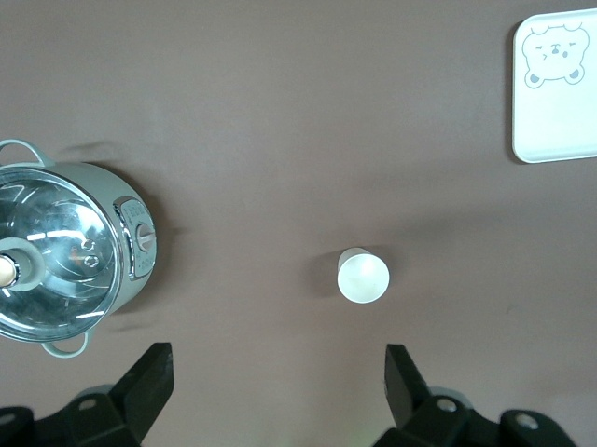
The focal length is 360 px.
- I want to know how far pixel (570, 97) is from the camera. (Unit: mm)
- 570 mm
- From where the camera is, is pixel (240, 415) the more distant one compared to the bear-print tray located at (555, 92)? Reply YES or NO.
- YES
- How far off is pixel (257, 419) from whoever took this picture in mm?
- 676 mm
- I need to know: is pixel (61, 60) over 400 mm from the camera? Reply YES or NO.
- YES
- At what distance from the camera does pixel (264, 49) appear in mm?
- 556 mm
